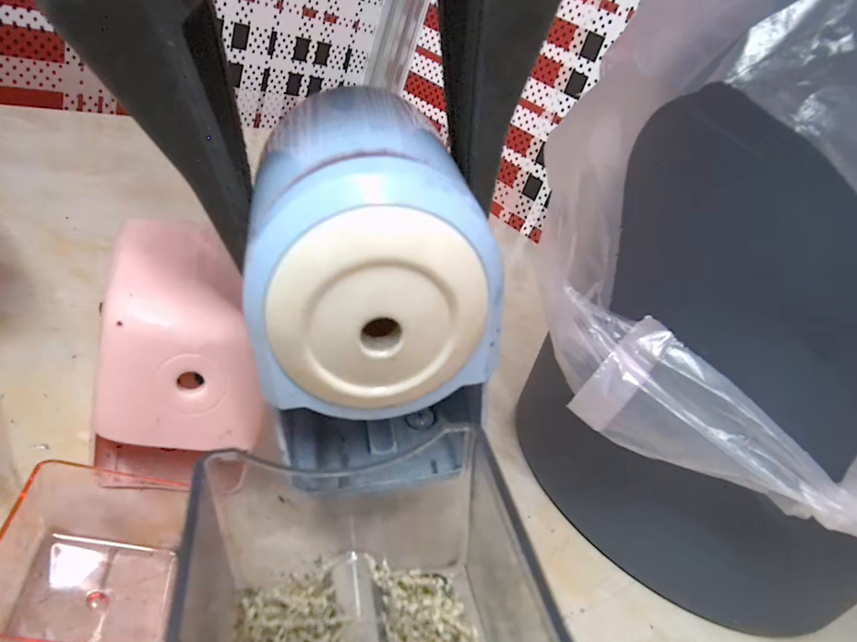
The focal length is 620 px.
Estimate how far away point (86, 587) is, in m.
0.20
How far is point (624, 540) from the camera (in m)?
0.29
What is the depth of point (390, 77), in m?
0.75
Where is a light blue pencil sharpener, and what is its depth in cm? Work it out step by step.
Location: (374, 255)
Edges: (243, 301), (495, 245)
Span in the image = sqrt((495 - 243)^2 + (301 - 245)^2) = 258 px
Real span ≈ 5.2 cm
Distance from the camera = focal length * real span / span in the image = 620 * 5.2 / 258 = 12.5 cm
